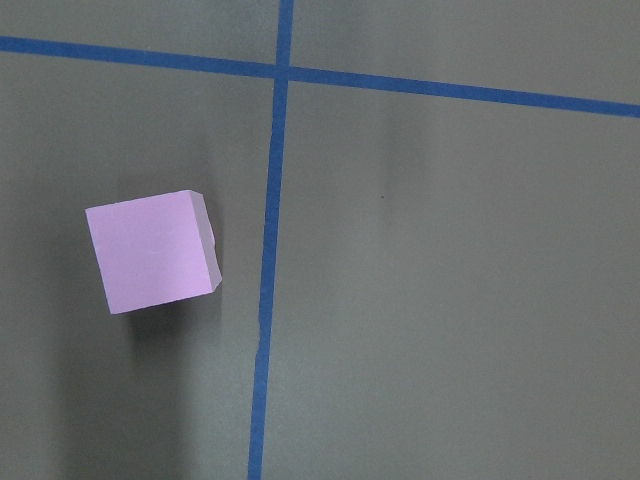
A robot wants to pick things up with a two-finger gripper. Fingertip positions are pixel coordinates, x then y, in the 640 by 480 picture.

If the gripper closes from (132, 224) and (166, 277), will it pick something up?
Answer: No

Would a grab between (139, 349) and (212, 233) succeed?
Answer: No

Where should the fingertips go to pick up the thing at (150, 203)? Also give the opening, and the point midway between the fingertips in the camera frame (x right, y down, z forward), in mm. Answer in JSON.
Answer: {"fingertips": [[138, 186], [173, 310]], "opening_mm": 79, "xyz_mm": [-100, 7, 282]}

